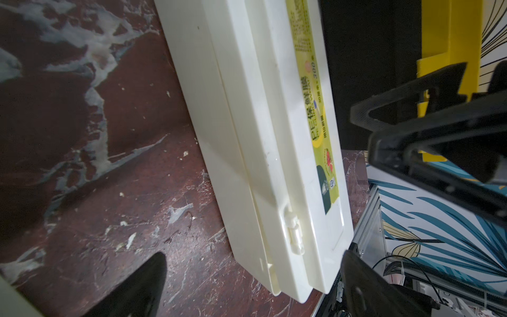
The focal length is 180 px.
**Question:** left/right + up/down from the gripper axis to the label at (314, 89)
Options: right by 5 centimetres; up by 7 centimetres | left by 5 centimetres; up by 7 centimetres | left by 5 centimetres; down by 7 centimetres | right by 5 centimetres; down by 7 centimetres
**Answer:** right by 5 centimetres; up by 7 centimetres

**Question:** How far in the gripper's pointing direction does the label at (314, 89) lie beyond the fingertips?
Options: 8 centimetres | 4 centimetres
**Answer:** 8 centimetres

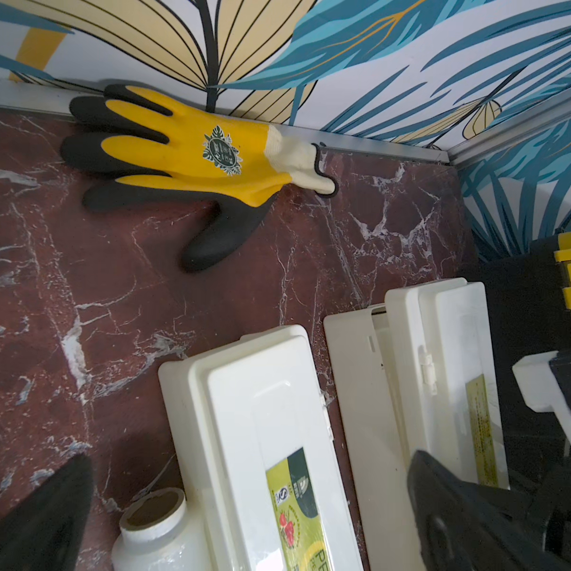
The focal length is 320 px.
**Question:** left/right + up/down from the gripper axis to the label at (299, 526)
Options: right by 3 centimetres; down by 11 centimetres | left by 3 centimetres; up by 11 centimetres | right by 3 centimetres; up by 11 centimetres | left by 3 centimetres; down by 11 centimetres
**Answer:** right by 3 centimetres; down by 11 centimetres

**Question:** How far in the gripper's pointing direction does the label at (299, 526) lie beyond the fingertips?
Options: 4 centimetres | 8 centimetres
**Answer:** 4 centimetres

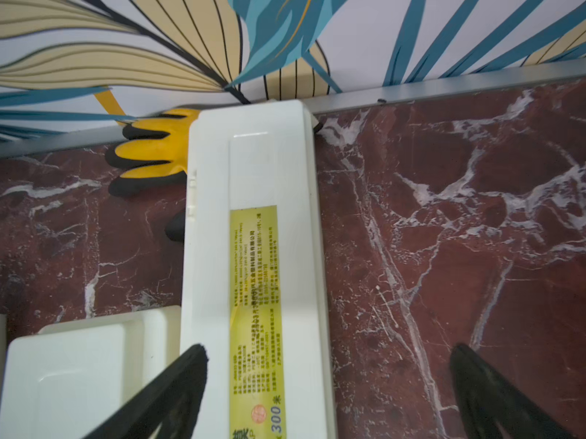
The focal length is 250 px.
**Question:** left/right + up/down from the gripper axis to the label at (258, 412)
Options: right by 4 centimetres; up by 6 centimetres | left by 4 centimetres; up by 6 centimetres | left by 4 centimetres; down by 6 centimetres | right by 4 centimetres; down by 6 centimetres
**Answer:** left by 4 centimetres; down by 6 centimetres

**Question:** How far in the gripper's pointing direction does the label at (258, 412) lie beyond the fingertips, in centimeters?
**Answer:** 1 centimetre

